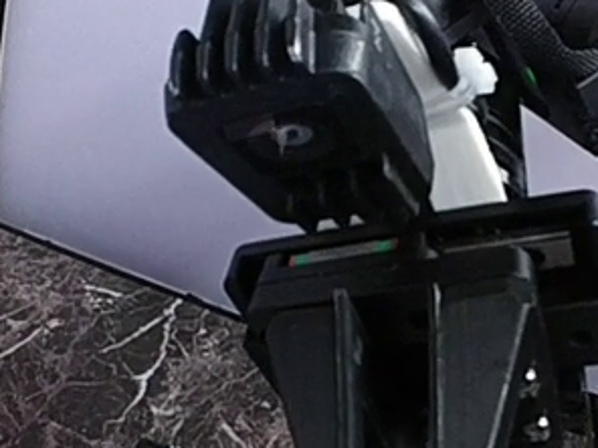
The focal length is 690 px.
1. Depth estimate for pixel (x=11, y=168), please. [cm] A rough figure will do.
About 78 cm.
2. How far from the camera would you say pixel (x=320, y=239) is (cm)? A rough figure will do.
Roughly 17 cm.
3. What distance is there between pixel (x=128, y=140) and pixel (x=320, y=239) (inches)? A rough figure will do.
I get 23 in.
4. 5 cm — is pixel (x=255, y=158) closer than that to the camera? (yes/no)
no
